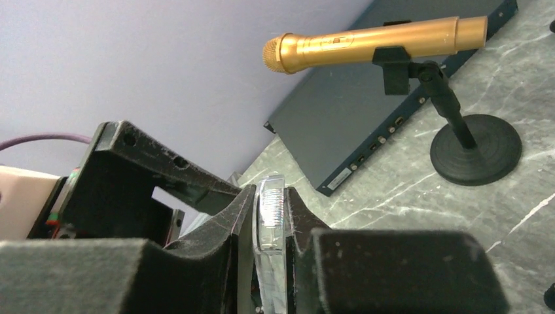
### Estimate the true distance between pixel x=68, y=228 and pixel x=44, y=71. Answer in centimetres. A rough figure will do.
around 55 centimeters

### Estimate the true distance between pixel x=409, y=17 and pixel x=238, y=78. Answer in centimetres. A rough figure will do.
around 38 centimeters

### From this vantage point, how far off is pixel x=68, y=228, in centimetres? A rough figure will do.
around 14 centimeters

